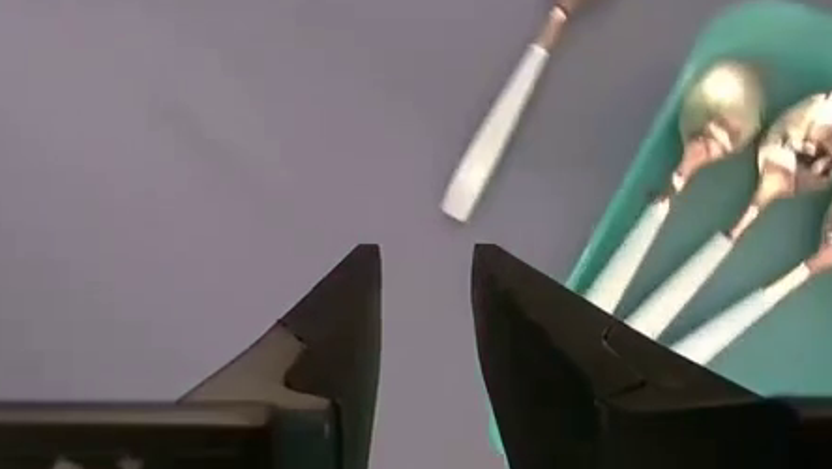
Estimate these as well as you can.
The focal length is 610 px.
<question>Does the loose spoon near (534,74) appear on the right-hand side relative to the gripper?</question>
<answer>Yep.</answer>
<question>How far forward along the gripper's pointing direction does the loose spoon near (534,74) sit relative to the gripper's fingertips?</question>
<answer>Around 6.9 inches.</answer>
